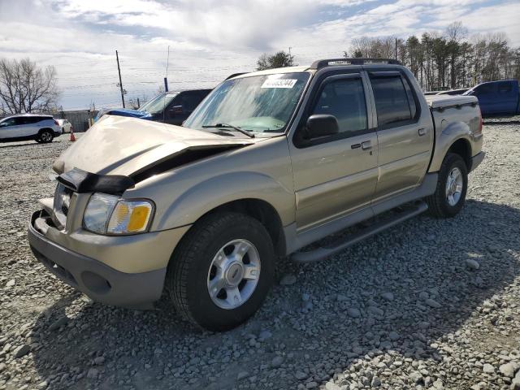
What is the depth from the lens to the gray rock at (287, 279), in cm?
356.1
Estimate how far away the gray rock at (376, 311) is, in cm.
304.9
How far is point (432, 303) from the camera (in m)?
3.111
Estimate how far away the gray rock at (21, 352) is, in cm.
275.8
